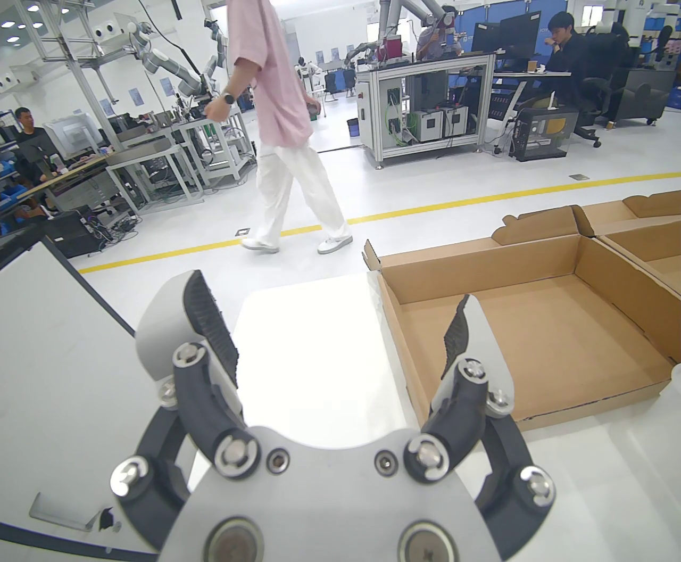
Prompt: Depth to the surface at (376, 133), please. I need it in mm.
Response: 2684 mm

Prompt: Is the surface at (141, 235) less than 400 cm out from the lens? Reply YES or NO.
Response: YES

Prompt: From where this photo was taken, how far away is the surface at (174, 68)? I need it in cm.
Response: 251.5 cm

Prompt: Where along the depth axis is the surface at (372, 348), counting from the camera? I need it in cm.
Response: 35.4 cm

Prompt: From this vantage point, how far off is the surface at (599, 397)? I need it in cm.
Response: 24.8 cm

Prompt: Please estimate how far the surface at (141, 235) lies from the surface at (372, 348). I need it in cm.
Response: 312.0 cm

